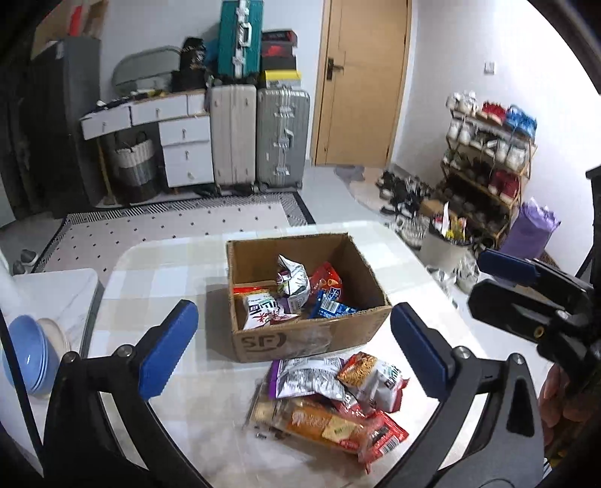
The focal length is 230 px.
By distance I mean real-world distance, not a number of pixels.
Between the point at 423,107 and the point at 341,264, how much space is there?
3.178 m

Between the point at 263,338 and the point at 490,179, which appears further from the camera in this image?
the point at 490,179

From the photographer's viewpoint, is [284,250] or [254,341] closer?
[254,341]

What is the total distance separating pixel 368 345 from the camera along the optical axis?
39.5cm

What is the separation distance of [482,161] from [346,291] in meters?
2.097

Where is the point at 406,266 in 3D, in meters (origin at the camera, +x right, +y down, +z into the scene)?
(0.286, 0.069, 0.559)

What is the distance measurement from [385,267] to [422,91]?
125.25 inches

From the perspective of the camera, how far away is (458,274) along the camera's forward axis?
4.353 feet

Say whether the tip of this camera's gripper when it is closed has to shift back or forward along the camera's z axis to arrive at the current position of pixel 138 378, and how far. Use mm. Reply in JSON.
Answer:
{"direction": "back", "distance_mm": 77}

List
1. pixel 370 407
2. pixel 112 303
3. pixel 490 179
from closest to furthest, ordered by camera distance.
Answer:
pixel 370 407
pixel 112 303
pixel 490 179

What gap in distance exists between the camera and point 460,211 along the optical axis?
173.3 cm

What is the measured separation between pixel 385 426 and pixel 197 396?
0.966ft

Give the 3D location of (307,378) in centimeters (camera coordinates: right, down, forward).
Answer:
(1.4, 20.2, 29.3)

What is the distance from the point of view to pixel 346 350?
388mm

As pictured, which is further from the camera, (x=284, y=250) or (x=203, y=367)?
(x=284, y=250)

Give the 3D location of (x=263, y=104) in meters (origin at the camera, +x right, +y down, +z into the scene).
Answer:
(-0.288, -1.147, 1.722)

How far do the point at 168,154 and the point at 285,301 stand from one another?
6.239ft

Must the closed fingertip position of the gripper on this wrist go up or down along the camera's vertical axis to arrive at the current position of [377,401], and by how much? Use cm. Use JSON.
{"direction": "down", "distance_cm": 18.4}

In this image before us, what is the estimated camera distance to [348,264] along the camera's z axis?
0.459 meters

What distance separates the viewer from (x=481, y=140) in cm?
138.7

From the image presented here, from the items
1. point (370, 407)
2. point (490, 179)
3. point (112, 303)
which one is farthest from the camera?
point (490, 179)

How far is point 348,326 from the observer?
1.075 feet

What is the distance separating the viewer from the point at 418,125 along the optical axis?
2648 millimetres

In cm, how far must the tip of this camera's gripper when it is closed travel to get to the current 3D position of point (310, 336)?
22.3

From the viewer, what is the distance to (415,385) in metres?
0.309

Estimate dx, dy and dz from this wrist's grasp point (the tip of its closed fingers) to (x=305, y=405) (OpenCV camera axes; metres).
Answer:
(0.012, 0.201, 0.138)

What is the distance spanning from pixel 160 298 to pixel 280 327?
12.14 inches
